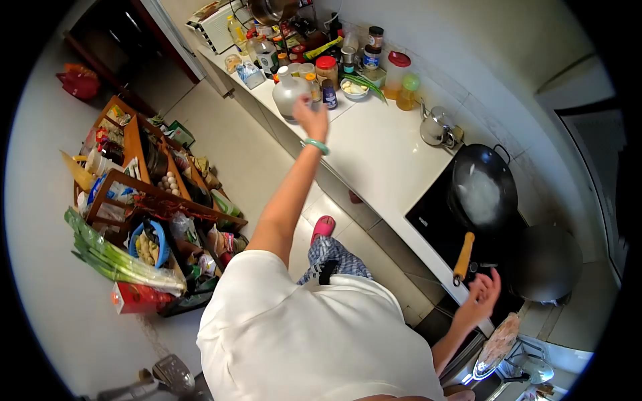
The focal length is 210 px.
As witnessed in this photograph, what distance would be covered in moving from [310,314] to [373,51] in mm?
934

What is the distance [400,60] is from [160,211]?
3.716 feet

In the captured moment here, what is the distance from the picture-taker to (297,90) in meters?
0.692

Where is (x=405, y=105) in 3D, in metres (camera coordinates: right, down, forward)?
(0.386, -0.407, 0.781)

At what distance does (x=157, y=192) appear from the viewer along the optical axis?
65.2cm

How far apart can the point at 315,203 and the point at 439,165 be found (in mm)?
981

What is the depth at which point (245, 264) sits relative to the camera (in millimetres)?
233

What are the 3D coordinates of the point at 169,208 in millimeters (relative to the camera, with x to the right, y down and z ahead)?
(-630, 44, 705)

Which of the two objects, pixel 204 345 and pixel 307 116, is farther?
pixel 307 116

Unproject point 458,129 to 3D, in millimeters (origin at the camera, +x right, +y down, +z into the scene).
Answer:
(592, -288, 683)

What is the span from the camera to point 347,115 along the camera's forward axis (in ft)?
2.654

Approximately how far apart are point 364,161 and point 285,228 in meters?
0.478

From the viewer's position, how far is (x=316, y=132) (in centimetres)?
46.4

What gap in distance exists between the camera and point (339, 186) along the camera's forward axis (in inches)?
57.78

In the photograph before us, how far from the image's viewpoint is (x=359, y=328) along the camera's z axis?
0.698 ft

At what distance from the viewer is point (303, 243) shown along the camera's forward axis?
1.440 metres

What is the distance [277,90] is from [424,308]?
1678 mm

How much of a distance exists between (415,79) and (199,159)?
1.540 m

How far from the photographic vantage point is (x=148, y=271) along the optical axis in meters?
0.522
